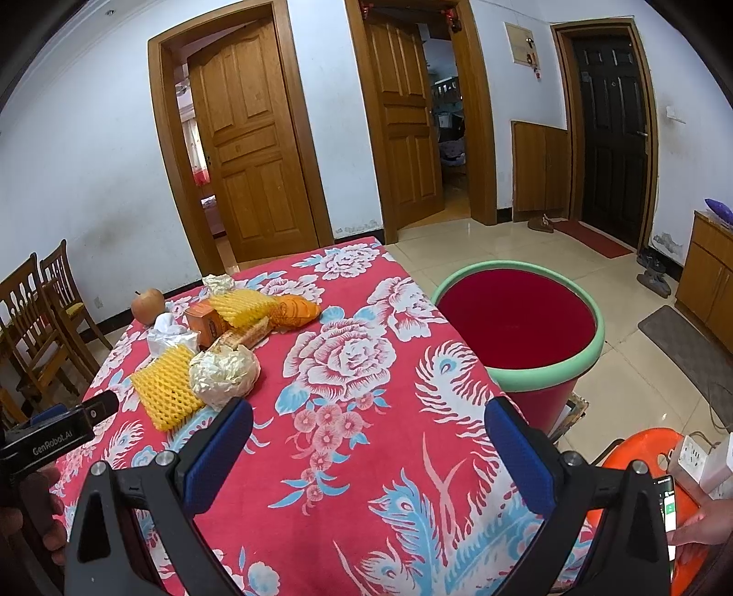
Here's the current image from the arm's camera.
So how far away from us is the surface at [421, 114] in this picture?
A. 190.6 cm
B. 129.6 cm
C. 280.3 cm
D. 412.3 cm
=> A
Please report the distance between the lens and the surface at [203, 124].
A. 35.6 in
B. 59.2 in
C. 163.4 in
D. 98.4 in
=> B
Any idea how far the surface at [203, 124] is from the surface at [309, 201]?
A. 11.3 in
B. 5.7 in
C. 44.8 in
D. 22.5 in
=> C
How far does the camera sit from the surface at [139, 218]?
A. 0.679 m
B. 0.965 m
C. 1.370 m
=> C
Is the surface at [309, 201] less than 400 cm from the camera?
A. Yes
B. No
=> A
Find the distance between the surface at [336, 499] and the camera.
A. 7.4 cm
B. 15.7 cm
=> B
